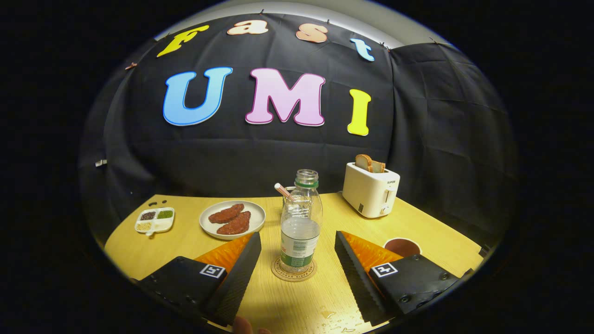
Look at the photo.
Has the coaster seen at x=293, y=277 got more than 10 centimetres of space between it and the camera? yes
Farther one, point x=376, y=74 or the cup seen at x=402, y=247? Tell me briefly. The more distant is point x=376, y=74.
How much distance separates the camera from point x=217, y=139 (centimetres)? A rough figure will do. Tell me briefly. 51 centimetres.
Say the depth of point x=431, y=165. I need it in centimetres. A rough figure will do. Tell me briefly. Point x=431, y=165 sits about 71 centimetres away.
